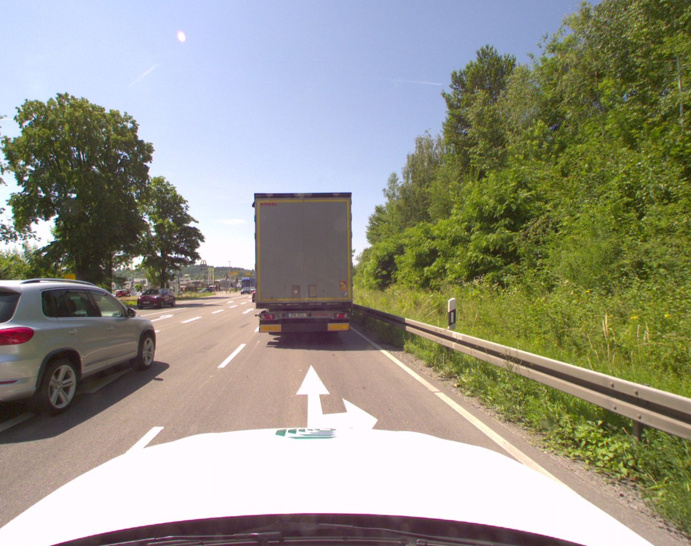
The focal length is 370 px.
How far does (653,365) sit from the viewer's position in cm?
642

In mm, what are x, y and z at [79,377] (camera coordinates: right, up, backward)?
(-3660, -1411, -4665)

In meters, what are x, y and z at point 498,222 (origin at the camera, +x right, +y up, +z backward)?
(5.47, 1.79, -14.62)

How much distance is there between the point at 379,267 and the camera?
2977 centimetres

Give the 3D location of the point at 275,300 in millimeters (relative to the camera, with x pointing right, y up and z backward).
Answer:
(-1882, -708, -9556)

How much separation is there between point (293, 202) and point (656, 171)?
973 cm

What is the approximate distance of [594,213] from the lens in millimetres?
10970

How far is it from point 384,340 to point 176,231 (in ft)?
152

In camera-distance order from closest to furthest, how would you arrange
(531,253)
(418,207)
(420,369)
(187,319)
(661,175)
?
1. (420,369)
2. (661,175)
3. (531,253)
4. (187,319)
5. (418,207)

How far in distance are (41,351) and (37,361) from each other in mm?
114

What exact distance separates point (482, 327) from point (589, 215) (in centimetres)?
403

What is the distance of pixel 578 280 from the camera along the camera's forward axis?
10657 millimetres

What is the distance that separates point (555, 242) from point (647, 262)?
3438 millimetres

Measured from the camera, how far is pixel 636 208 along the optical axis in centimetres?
1126

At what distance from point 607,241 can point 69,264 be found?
126 feet

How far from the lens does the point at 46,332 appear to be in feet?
13.3

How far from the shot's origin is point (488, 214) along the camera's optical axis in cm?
1525

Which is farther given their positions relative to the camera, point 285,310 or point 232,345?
point 285,310

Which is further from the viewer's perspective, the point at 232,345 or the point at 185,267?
the point at 185,267

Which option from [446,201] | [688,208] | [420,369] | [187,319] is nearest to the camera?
[420,369]

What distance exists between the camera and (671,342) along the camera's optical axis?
639cm

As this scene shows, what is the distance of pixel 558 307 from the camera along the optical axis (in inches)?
374

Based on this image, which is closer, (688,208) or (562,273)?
(688,208)
